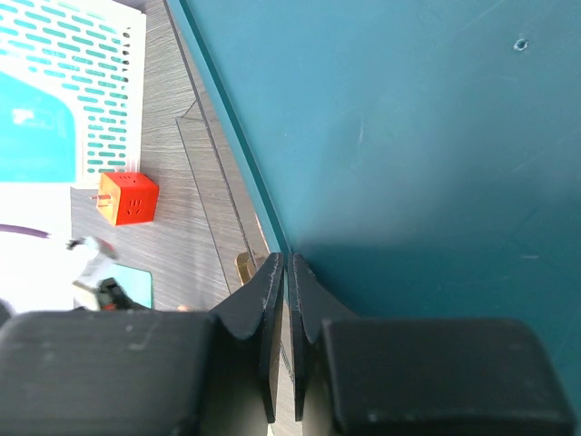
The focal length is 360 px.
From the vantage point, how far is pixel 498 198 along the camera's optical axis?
9.5 centimetres

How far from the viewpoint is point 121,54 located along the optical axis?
51.1 cm

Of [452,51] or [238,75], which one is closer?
[452,51]

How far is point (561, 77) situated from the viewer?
8.1 cm

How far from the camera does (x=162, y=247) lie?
1.622 ft

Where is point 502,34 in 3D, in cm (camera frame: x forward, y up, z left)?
(8.8, 4.6, -5.3)

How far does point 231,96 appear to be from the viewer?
151mm

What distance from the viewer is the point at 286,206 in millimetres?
140

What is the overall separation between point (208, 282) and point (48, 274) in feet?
1.899

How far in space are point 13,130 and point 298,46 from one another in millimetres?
500

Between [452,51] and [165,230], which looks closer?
[452,51]

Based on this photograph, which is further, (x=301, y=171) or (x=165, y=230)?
(x=165, y=230)

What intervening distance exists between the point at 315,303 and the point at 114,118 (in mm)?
538

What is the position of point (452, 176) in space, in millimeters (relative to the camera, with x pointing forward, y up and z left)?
(102, 12, -47)

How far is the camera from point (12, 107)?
0.456 metres

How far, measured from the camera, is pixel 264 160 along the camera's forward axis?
14.4cm

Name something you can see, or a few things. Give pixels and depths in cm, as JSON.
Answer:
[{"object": "teal lid", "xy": [408, 136], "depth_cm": 10.9}]
